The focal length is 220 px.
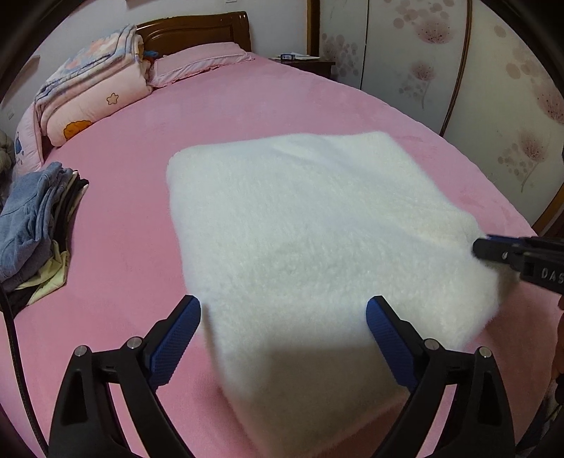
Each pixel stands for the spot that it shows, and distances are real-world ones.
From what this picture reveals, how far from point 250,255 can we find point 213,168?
0.102 metres

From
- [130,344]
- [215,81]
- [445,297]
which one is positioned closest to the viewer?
[130,344]

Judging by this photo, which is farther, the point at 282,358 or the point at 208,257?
the point at 208,257

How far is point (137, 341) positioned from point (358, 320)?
11.2cm

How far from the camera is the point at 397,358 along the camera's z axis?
69mm

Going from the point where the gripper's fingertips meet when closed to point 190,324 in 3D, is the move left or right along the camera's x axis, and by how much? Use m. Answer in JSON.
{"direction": "left", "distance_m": 0.044}

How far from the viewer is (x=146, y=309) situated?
0.167 metres

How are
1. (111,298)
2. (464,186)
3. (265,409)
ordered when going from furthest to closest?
1. (464,186)
2. (111,298)
3. (265,409)

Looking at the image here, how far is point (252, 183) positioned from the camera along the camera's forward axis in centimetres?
17.4

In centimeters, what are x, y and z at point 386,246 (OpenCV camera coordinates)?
(7.4, 0.5, 14.0)

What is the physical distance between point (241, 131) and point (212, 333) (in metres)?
0.312

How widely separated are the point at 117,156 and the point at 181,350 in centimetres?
45.7

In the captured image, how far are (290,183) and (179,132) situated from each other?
32.1 centimetres

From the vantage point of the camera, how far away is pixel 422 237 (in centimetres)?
14.7

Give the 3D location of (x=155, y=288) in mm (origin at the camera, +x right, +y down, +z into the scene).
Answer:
(-119, 46, 179)

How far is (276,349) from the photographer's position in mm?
108

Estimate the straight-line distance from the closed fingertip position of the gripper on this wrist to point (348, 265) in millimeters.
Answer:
47

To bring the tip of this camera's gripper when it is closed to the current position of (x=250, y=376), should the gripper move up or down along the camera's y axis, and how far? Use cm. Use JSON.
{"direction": "down", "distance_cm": 4.1}

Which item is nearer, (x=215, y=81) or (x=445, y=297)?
(x=445, y=297)

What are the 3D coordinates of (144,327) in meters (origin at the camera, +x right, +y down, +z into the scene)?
(-0.124, 0.080, 0.158)

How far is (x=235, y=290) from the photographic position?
0.411 feet

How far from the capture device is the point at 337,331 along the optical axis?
0.111 m

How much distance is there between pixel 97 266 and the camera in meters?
0.187

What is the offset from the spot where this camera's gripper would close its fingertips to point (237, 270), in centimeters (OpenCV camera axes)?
(-2.7, -1.6, 0.1)

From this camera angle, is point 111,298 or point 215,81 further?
point 215,81

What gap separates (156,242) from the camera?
208 millimetres

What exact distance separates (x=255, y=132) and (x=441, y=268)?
0.312 meters
